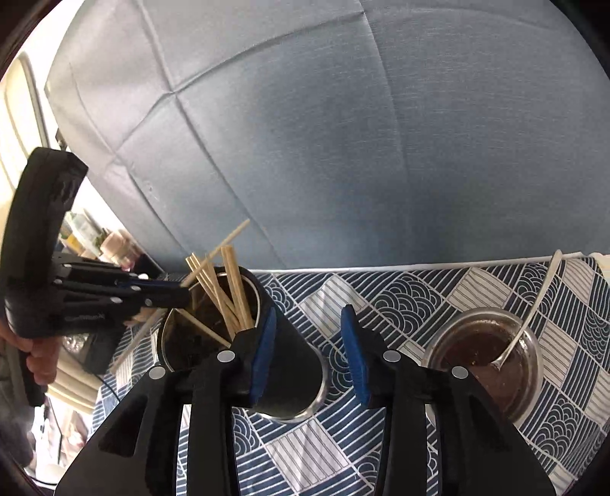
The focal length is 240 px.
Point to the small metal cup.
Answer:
(534,389)

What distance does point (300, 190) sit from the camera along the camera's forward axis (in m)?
0.260

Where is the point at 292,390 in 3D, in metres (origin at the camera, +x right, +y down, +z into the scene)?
(-0.011, 0.122, 0.186)

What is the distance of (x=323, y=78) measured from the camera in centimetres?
15.8

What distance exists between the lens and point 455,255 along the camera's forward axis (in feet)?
0.901

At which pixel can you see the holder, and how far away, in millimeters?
(290,366), 174 millimeters

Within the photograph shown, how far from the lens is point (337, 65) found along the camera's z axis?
0.479 feet

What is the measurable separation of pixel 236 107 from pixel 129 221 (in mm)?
396

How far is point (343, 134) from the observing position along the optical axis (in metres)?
0.197

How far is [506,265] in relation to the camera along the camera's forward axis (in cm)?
24.9

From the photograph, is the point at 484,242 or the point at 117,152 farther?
the point at 117,152

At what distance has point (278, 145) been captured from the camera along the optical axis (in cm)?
22.1

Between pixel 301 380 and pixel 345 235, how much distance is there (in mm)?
184

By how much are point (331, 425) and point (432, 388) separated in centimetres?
21.0

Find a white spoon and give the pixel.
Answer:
(543, 286)

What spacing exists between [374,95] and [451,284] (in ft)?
0.825

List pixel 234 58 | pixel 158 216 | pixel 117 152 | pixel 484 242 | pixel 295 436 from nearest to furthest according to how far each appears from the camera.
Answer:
pixel 234 58 → pixel 295 436 → pixel 484 242 → pixel 117 152 → pixel 158 216

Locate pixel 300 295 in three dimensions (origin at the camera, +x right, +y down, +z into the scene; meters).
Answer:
(-0.006, 0.063, 0.355)

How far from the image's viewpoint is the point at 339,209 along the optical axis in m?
0.268

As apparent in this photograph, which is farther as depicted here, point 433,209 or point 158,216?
point 158,216
